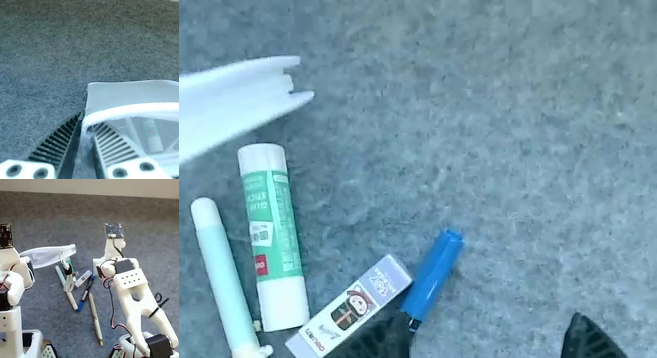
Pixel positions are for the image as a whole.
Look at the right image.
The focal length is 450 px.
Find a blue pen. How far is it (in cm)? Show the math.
Location: (433, 273)
Edge pixels: (417, 272), (441, 285)
Size in the image = √((441 - 417)² + (285 - 272)²) = 27 px
Real size ≈ 1.2 cm
Distance = focal length × real size / size in the image = 450 × 1.2 / 27 = 20.0 cm
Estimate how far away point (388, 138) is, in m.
0.208
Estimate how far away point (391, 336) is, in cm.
11.4
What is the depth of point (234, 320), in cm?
20.2
